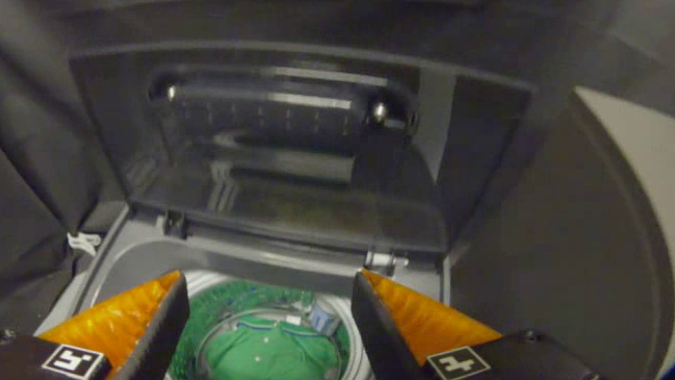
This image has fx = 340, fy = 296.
[request] What is the range offset of the point at (x=79, y=262) behind the point at (x=331, y=117)?
[reply] 68.1 centimeters.
[request] what is distance between the point at (x=79, y=262) and the point at (x=251, y=6)
[reply] 112.2 centimeters.
[request] What's the depth of the point at (x=62, y=133) in this frame?
[reply] 70.2 centimeters.
[request] Taking the point at (x=372, y=96) as the closer one, how much farther is the point at (x=158, y=272)?
[reply] 14.3 centimeters.
[request] closer one? the point at (x=251, y=6) / the point at (x=226, y=253)
[reply] The point at (x=226, y=253).
[request] What is the distance between the point at (x=226, y=253) and the point at (x=331, y=117), measured point to point?
[reply] 21.6 centimeters.
